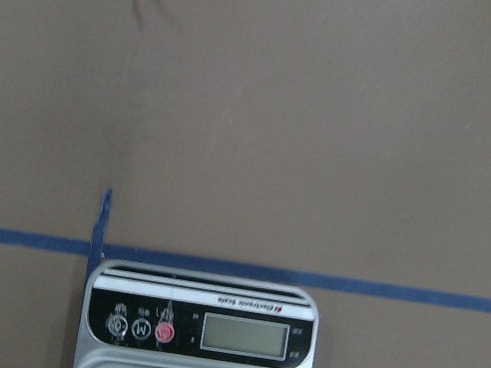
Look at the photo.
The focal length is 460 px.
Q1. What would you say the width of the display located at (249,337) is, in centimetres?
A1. I'd estimate 2.3 cm.

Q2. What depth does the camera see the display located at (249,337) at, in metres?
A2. 0.292 m, roughly.

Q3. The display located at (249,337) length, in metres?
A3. Somewhere around 0.053 m.

